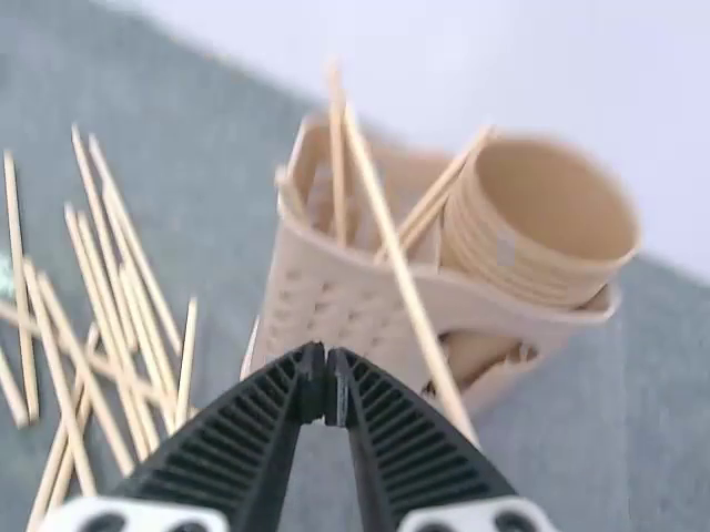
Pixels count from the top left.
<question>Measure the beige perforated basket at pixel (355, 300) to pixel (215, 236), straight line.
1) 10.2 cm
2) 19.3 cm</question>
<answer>2</answer>
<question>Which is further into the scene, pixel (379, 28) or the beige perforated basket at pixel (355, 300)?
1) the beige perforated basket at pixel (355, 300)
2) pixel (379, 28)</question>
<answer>2</answer>
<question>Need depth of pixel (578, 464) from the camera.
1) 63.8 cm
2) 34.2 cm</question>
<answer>2</answer>
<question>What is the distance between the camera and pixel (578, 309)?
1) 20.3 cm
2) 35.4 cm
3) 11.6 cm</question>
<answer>1</answer>
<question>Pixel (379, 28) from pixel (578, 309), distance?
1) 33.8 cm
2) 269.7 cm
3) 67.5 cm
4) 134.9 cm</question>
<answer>1</answer>
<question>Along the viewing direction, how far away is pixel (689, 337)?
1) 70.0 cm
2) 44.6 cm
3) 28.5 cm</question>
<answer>2</answer>
